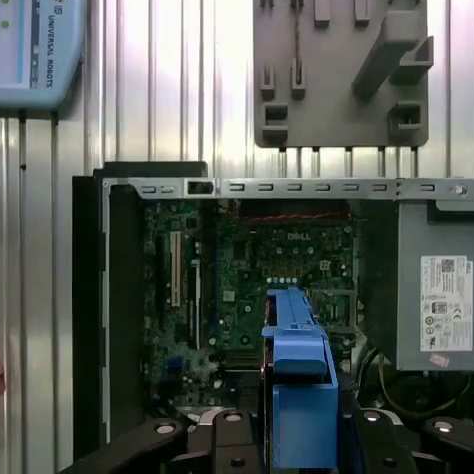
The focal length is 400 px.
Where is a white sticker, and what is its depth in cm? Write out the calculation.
Position in the image: (447, 295)
Edge pixels: (447, 255), (447, 351)
Span in the image = 351 - 255 = 96 px
Actual span ≈ 7.8 cm
Distance = focal length * actual span / span in the image = 400 * 7.8 / 96 = 32.5 cm
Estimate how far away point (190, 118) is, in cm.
48.3
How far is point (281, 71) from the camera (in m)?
0.472
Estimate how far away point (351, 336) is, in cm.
46.3
